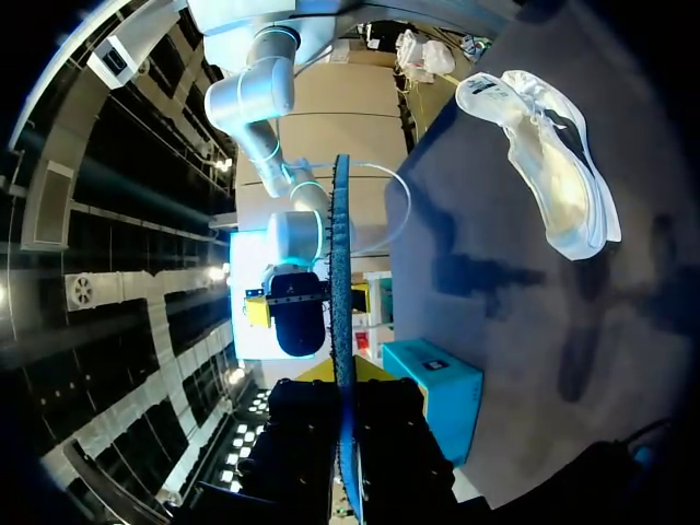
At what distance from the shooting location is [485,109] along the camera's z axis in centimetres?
18.2

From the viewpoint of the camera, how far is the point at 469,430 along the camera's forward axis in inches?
15.29

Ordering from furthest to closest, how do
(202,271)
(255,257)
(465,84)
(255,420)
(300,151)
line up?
(255,420), (202,271), (300,151), (255,257), (465,84)

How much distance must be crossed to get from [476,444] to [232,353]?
7.34 meters

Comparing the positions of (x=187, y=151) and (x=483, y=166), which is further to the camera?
(x=187, y=151)

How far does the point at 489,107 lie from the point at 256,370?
818.1 cm

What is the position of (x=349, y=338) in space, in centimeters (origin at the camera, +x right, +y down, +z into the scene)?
(0.1, 2.8, 8.8)

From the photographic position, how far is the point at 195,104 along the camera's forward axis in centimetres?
375.1

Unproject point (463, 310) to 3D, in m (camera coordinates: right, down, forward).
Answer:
(0.274, 0.100, 0.497)

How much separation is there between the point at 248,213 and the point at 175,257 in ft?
11.59

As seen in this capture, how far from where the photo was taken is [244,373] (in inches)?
262.22

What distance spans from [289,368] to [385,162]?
2.46 metres

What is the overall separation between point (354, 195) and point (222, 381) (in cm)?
640.9

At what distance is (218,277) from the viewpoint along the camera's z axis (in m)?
5.72

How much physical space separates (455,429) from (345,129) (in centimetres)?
253.0

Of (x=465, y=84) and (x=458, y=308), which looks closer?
(x=465, y=84)

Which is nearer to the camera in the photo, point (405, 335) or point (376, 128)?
point (405, 335)

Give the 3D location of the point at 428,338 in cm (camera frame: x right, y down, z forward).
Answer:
(25.9, 22.8, 69.2)

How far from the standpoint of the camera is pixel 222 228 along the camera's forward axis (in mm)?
5460

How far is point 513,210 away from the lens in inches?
12.35

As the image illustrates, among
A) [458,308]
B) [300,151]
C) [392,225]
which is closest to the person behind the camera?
[458,308]

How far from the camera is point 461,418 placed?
0.39 meters

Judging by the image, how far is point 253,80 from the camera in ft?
1.02
